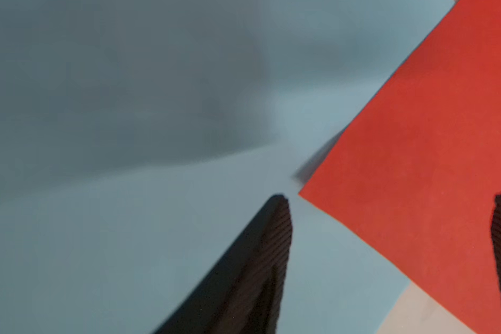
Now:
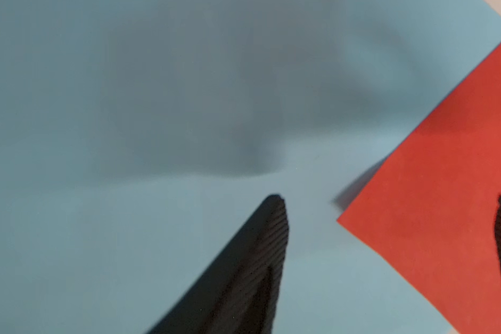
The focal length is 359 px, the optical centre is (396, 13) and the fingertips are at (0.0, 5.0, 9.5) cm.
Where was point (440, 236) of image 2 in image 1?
[396, 198]
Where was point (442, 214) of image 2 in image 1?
[398, 178]
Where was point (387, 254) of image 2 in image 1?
[348, 221]
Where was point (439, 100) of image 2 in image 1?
[392, 72]
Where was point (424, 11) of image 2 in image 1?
out of view
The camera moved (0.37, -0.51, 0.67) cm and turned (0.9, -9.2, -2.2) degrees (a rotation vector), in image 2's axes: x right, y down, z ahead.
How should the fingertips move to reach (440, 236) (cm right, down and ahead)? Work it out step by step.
Match in image 1: (396, 198)
Lens distortion: small
Corrected for the turn = (396, 198) rotated by (-0.9, 9.2, 2.2) degrees = (447, 208)
Disparity in y = 208 - 236 = -28 px
Pixels from centre = 208 - 13 = 195 px
Depth = (focal length * move down - pixels from centre * move ahead) / disparity = (359 * (-0.51) - 195 * 0.67) / (-28) = (-183.09 - 130.65) / (-28) = -313.74 / (-28) = 11.2 cm
Right of the camera: about 1.4 cm
Down from the camera: about 6.5 cm
From the fingertips = (right, down, depth) - fingertips = (1.4, 6.5, 11.2) - (0.0, 5.0, 9.5) = (1.4, 1.5, 1.7) cm
Between the fingers? no
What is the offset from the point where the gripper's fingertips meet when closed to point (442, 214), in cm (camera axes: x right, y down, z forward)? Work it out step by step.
Match in image 1: (398, 178)
Lens distortion: small
Corrected for the turn = (398, 178) rotated by (-0.9, 9.2, 2.2) degrees = (450, 188)
Disparity in y = 188 - 214 = -26 px
Pixels from centre = 188 - 13 = 175 px
Depth = (focal length * move down - pixels from centre * move ahead) / disparity = (359 * (-0.51) - 175 * 0.67) / (-26) = (-183.09 - 117.25) / (-26) = -300.34 / (-26) = 11.6 cm
Right of the camera: about 1.5 cm
Down from the camera: about 6.1 cm
From the fingertips = (right, down, depth) - fingertips = (1.5, 6.1, 11.6) - (0.0, 5.0, 9.5) = (1.5, 1.1, 2.1) cm
Between the fingers? maybe
